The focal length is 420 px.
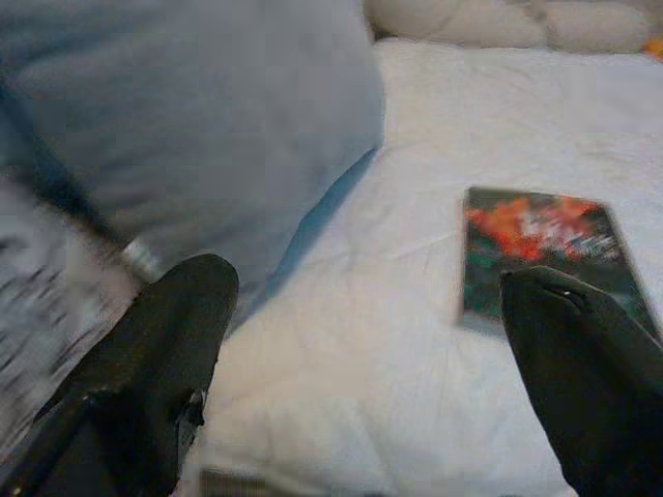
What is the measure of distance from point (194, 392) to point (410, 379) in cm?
24.2

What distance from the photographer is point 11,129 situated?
9.10 inches

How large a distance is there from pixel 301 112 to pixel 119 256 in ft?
0.59

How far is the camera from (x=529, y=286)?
0.290ft

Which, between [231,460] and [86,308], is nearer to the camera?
[86,308]

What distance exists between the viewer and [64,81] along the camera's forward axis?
224 millimetres

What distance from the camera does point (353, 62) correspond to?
1.429ft

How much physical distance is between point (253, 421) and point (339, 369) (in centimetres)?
6.9

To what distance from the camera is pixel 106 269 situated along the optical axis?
25.3cm

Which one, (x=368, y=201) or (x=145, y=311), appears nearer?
(x=145, y=311)

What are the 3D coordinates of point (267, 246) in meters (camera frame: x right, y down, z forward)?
(-0.052, -0.002, 0.321)

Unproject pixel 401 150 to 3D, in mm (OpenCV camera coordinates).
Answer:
(88, -133, 568)

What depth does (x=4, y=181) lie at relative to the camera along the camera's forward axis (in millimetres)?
232

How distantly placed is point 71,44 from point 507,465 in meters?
0.35

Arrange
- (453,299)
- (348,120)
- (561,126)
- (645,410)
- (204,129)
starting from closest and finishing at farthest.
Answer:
(645,410) → (204,129) → (453,299) → (348,120) → (561,126)

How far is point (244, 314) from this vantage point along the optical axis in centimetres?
33.0

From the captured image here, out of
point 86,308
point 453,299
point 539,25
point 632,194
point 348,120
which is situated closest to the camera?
point 86,308

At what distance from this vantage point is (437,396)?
288 mm

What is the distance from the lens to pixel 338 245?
1.308 ft

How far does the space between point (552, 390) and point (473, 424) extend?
8.73 inches

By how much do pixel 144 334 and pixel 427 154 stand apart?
538 millimetres

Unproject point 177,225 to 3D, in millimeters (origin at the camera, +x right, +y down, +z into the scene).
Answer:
(-99, -15, 265)

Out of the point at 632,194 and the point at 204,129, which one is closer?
the point at 204,129
